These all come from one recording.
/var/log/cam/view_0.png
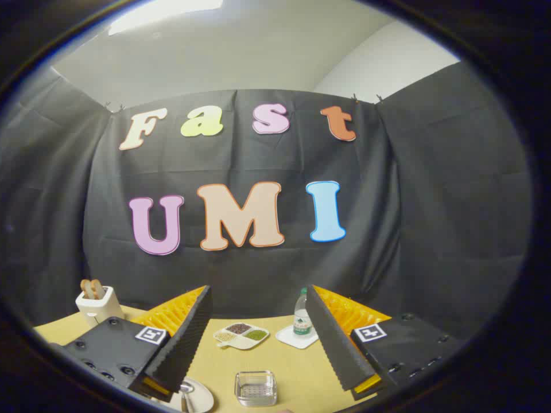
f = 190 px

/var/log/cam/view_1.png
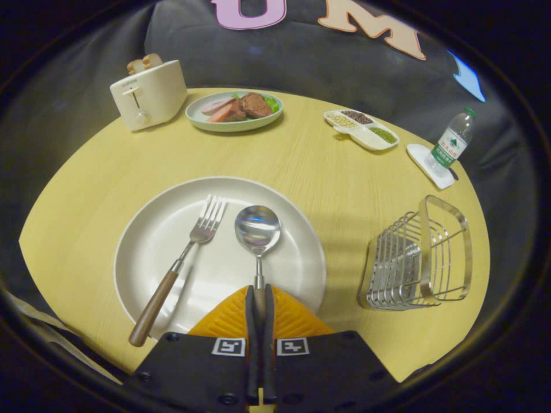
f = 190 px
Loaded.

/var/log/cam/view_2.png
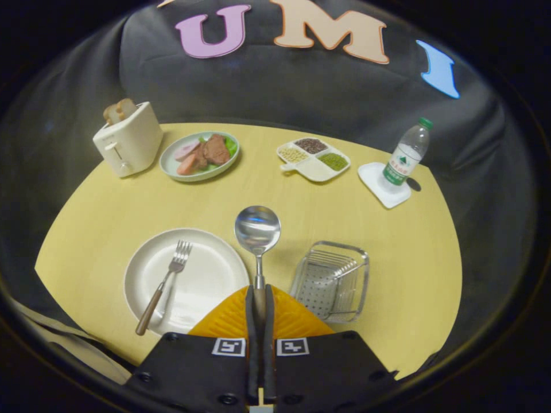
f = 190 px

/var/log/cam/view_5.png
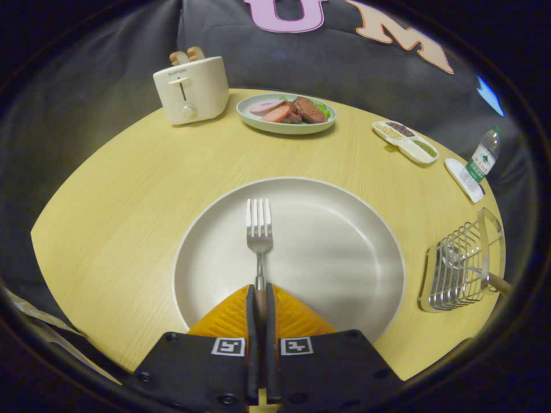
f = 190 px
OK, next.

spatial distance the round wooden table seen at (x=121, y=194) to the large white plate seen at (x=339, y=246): 325 mm
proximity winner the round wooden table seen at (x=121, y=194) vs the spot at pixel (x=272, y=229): the spot at pixel (x=272, y=229)
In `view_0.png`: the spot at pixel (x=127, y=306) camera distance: 618 mm
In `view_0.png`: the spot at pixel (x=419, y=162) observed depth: 761 mm
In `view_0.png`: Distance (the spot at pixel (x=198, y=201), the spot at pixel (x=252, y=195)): 259 mm
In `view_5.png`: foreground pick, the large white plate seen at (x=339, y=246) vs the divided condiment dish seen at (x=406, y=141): the large white plate
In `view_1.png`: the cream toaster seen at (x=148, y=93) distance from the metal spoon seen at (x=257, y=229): 388 mm
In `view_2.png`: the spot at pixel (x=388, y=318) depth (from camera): 225 mm
